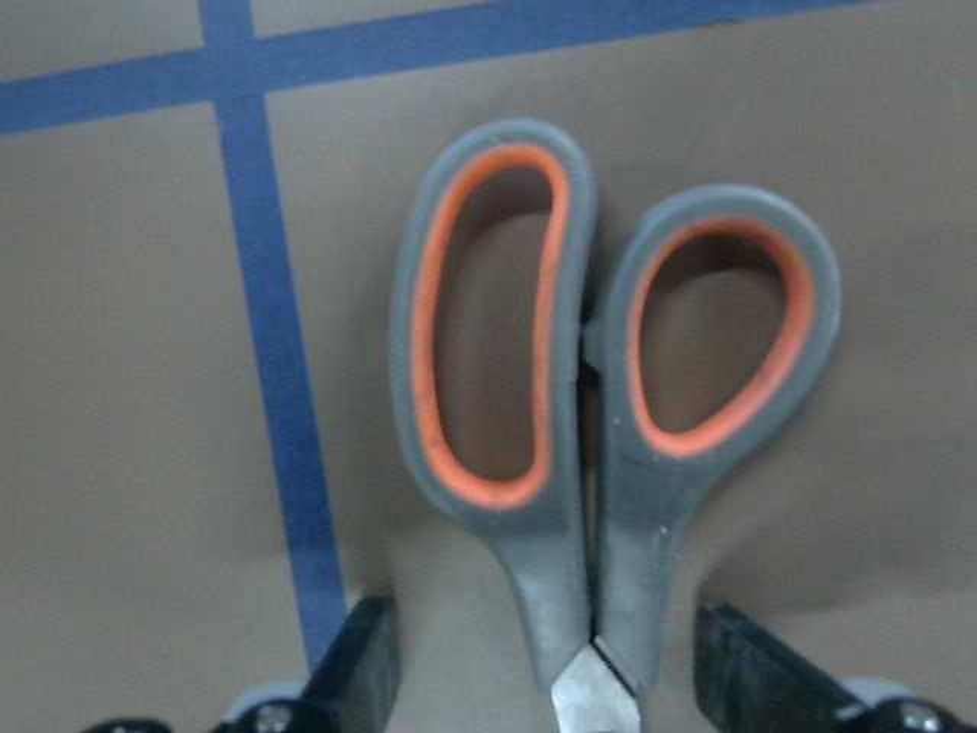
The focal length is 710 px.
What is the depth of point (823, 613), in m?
0.14
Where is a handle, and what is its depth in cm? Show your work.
Position in the image: (527, 518)
Opposite edges: (394, 400), (574, 403)
Apparent span = sqrt((574 - 394)**2 + (403 - 400)**2) = 180 px
Physical span ~ 3.4 cm
Depth = focal length * physical span / apparent span = 710 * 3.4 / 180 = 13.4 cm
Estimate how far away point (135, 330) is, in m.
0.14
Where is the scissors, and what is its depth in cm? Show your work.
Position in the image: (591, 640)
Opposite edges: (391, 324), (711, 485)
Apparent span = sqrt((711 - 391)**2 + (485 - 324)**2) = 358 px
Physical span ~ 6.5 cm
Depth = focal length * physical span / apparent span = 710 * 6.5 / 358 = 12.9 cm
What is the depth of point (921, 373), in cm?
13.2
